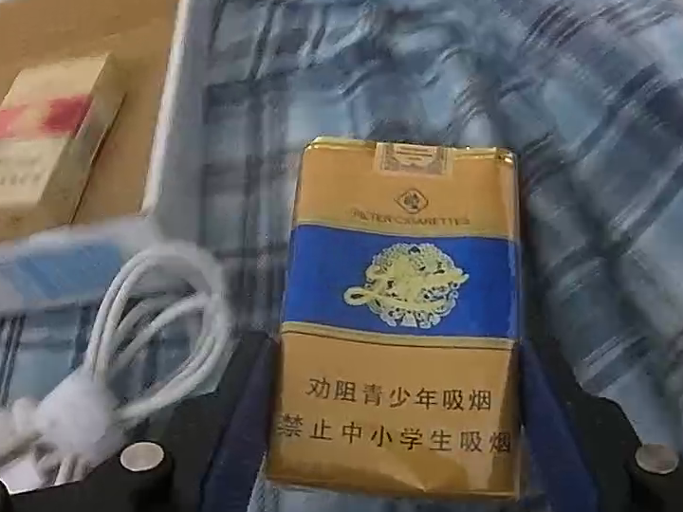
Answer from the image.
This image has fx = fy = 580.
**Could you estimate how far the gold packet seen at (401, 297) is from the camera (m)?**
Its depth is about 0.123 m.

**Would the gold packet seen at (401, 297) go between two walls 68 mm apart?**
Yes

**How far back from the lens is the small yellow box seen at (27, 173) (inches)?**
The depth is 7.6 in.

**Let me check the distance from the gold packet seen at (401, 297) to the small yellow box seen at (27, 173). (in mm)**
Straight line: 162 mm.

